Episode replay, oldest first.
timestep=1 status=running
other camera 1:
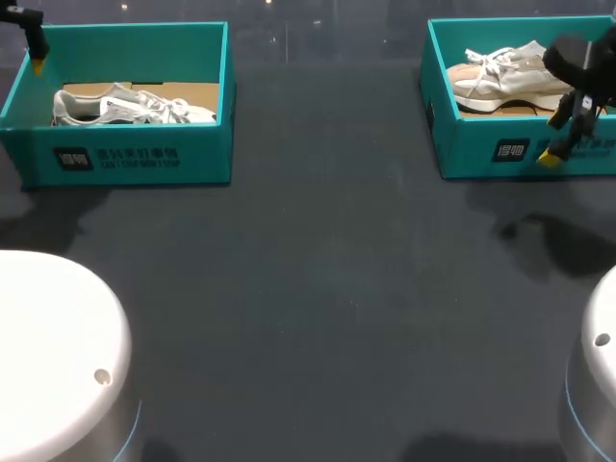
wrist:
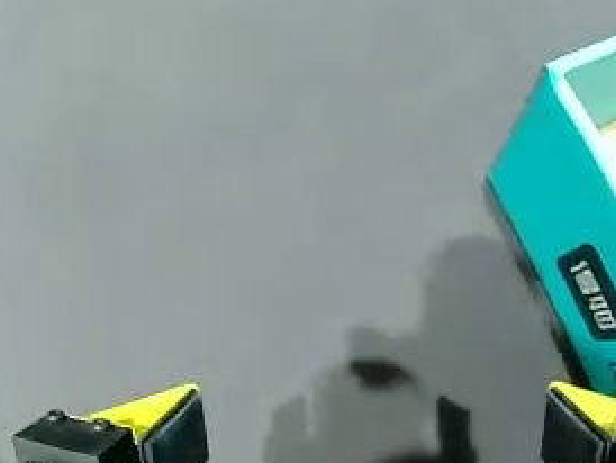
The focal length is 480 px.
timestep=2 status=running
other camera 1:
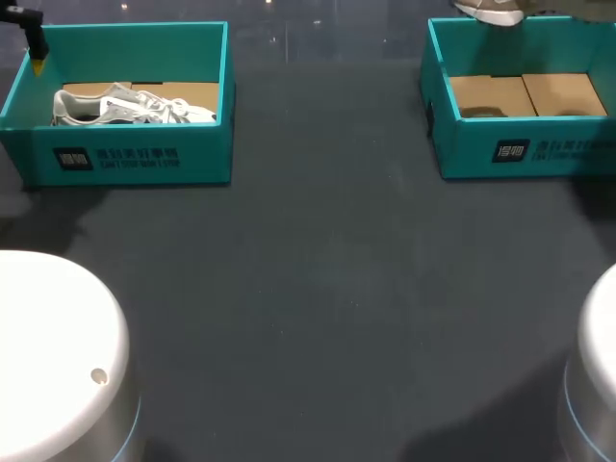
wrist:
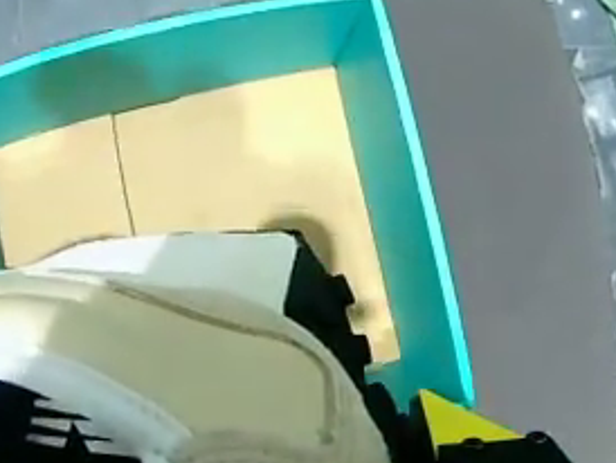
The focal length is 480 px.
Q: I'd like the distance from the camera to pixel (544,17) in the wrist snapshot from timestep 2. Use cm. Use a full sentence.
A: The camera is separated from pixel (544,17) in the wrist snapshot from timestep 2 by 46.4cm.
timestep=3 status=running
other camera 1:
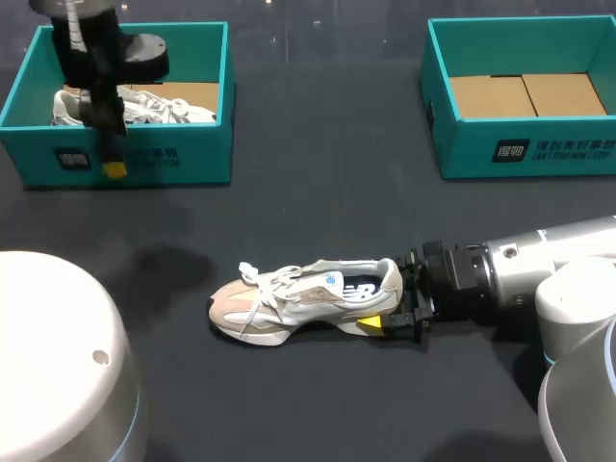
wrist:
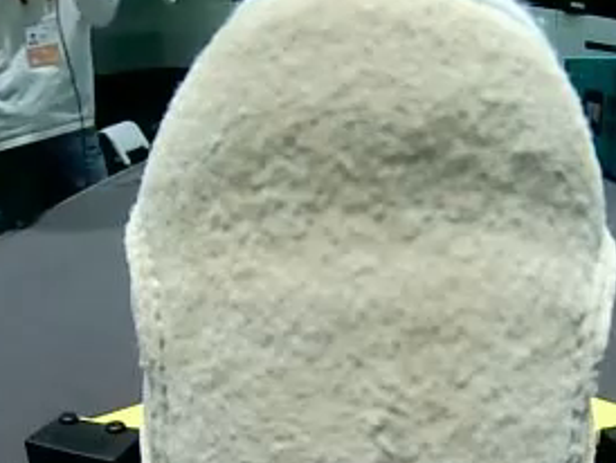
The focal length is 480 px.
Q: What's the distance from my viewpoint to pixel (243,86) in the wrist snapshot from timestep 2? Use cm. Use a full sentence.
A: Along the camera's viewing axis, pixel (243,86) in the wrist snapshot from timestep 2 is 41.5cm out.
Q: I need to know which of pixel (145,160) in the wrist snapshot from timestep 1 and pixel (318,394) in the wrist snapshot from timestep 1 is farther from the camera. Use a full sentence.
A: Between pixel (318,394) in the wrist snapshot from timestep 1 and pixel (145,160) in the wrist snapshot from timestep 1, the one that lies farther from the camera is pixel (145,160) in the wrist snapshot from timestep 1.
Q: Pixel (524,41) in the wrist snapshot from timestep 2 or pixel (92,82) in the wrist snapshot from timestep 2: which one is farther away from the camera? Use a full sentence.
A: Of pixel (524,41) in the wrist snapshot from timestep 2 and pixel (92,82) in the wrist snapshot from timestep 2, the one with the larger depth is pixel (524,41) in the wrist snapshot from timestep 2.
